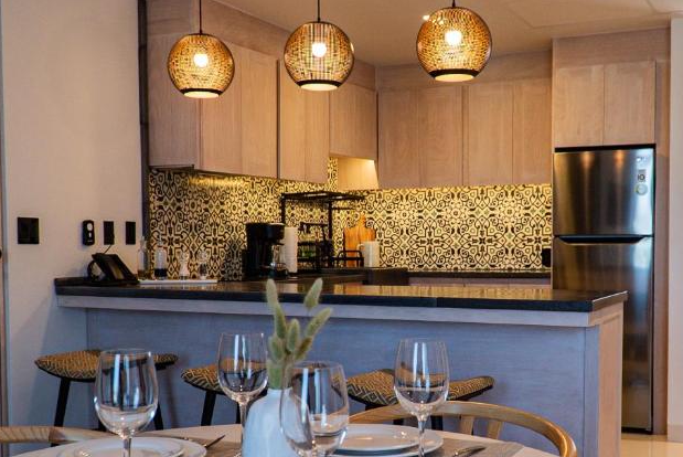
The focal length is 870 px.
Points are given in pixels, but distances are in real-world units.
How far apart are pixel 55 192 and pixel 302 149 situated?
5.93 ft

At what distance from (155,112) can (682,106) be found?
2.90 meters

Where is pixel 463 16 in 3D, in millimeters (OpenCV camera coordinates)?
(453, -780, 3247)

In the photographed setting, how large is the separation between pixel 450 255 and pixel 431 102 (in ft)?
3.65

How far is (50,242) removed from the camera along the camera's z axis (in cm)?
393

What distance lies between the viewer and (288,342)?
122 cm

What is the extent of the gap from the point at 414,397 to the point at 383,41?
172 inches

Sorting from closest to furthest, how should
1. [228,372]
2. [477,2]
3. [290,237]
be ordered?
[228,372], [477,2], [290,237]

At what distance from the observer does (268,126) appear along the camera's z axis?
5037 mm

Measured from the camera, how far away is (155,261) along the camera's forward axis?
173 inches

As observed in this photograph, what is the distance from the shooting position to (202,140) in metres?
4.44

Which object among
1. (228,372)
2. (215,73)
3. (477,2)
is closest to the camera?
(228,372)

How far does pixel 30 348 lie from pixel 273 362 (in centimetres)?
288

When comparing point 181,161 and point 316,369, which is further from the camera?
point 181,161

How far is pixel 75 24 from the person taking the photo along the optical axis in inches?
162

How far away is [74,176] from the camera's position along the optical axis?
4068 millimetres

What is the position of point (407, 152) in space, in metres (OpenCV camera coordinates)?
(0.47, -0.53, 6.16)

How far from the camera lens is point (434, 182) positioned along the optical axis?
6058mm

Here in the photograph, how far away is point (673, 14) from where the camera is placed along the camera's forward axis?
4782mm

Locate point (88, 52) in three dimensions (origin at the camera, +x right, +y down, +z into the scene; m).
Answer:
(-1.17, -0.81, 4.18)

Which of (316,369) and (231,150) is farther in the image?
(231,150)

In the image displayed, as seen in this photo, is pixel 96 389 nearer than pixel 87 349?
Yes

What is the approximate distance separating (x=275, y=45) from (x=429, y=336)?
2.45 metres
